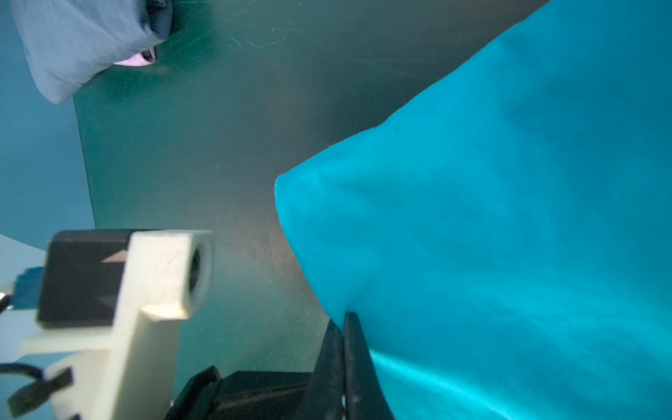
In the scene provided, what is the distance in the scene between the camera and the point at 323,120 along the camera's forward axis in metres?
0.164

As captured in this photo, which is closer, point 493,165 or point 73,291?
point 73,291

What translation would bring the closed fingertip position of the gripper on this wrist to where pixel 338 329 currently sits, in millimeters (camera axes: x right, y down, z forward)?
(2, -7, -10)

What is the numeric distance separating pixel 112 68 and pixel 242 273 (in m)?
0.295

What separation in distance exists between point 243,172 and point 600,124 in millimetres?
220

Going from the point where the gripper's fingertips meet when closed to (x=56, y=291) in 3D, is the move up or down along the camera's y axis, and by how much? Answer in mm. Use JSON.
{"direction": "up", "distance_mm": 26}

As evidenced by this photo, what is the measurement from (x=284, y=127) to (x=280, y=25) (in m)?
0.066

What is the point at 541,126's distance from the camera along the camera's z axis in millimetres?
95

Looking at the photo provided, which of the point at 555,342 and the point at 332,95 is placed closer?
the point at 555,342

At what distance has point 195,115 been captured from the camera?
0.231m

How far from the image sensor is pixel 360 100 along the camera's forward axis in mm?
150

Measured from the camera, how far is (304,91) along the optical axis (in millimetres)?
168

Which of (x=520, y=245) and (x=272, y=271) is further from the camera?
(x=272, y=271)

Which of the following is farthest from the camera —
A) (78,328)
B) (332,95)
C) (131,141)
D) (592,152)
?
(131,141)

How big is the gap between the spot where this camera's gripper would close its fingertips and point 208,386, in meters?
0.055

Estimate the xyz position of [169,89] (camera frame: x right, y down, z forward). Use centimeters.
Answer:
(-17.3, -10.6, 24.3)

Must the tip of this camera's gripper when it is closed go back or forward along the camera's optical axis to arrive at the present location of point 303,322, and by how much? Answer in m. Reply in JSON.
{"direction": "forward", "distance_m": 0.110}

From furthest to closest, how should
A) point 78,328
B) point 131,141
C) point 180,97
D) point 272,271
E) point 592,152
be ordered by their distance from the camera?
point 131,141, point 180,97, point 272,271, point 592,152, point 78,328

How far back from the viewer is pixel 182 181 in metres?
0.259

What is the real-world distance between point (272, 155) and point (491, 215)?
154 mm

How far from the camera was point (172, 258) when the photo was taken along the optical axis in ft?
0.247

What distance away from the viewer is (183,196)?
10.36 inches

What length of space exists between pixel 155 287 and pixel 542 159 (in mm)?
147

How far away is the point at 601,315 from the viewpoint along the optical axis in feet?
0.297

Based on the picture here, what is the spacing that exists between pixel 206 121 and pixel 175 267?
187 mm

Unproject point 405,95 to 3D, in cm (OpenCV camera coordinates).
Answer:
(4.0, -5.6, 13.7)

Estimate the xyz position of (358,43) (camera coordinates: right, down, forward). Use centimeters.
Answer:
(1.4, -8.9, 14.5)
